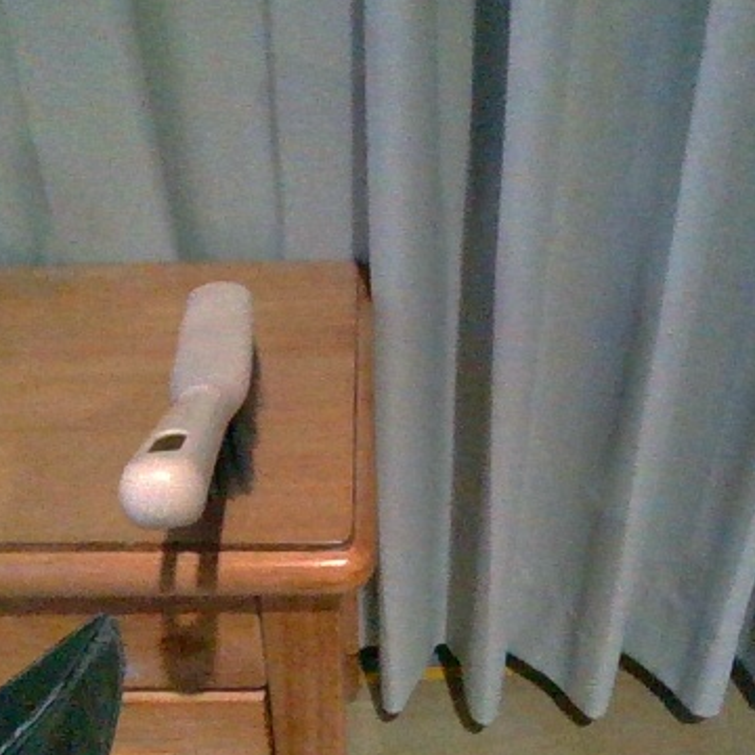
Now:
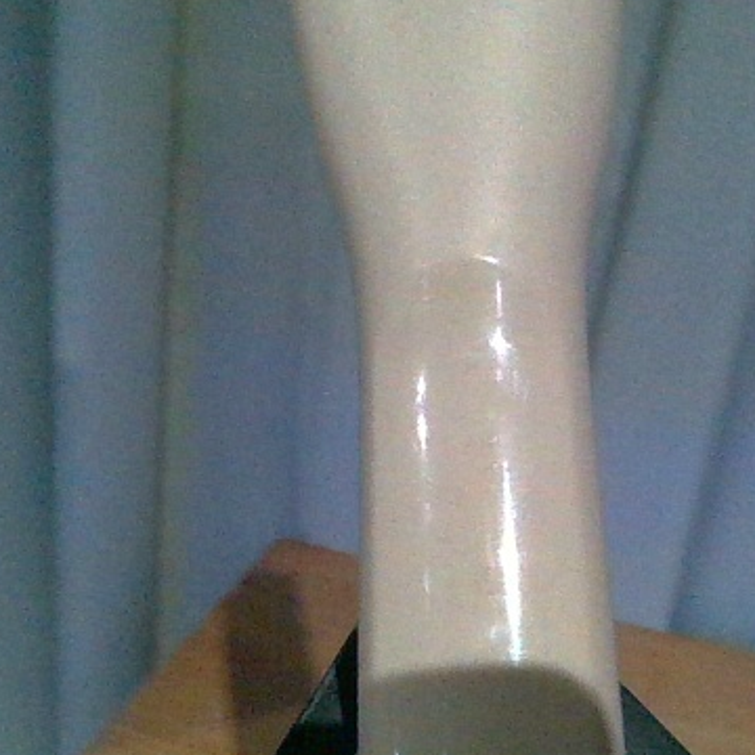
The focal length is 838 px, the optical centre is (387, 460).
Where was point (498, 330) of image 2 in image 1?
moved
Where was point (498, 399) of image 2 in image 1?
moved
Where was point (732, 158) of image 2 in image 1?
out of view
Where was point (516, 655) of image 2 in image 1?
moved
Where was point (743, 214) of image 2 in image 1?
out of view
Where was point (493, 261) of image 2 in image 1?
moved
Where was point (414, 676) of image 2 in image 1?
moved
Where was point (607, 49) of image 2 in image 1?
moved
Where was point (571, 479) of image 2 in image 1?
moved
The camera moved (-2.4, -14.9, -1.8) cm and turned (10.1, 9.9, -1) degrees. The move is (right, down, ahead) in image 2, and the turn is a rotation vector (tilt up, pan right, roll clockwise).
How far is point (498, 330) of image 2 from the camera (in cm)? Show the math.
Same point in image 1: it moved, so can't triangulate
Estimated depth ≈ 7.9 cm
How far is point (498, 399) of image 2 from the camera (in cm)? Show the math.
Same point in image 1: it moved, so can't triangulate
Estimated depth ≈ 7.7 cm
